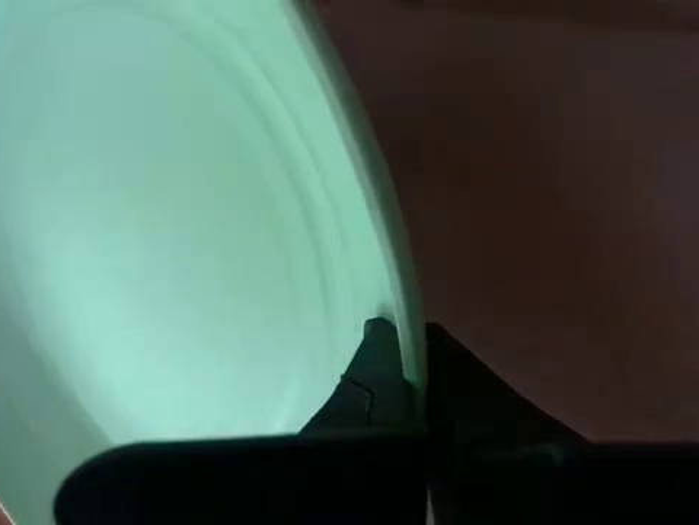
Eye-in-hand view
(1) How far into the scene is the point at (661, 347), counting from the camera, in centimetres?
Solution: Estimated at 20.6 centimetres.
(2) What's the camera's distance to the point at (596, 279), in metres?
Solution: That's 0.218 metres.
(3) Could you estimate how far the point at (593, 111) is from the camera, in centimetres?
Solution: 21.5 centimetres or so.
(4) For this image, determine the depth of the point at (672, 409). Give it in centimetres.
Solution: That's 20.5 centimetres.
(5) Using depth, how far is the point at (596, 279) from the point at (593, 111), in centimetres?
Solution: My estimate is 7.9 centimetres.
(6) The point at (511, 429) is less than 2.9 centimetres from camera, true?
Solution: No.
